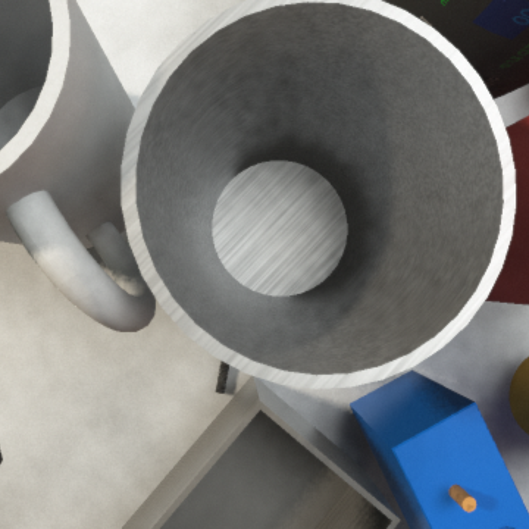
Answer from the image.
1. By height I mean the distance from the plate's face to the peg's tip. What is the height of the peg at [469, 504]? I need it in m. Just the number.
0.009
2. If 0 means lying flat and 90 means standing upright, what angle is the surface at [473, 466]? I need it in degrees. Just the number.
0
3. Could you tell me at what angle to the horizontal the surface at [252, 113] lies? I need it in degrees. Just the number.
82
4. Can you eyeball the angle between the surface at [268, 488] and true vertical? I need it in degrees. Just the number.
90
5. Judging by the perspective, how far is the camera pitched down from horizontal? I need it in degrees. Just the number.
85
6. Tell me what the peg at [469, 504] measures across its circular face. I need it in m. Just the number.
0.004
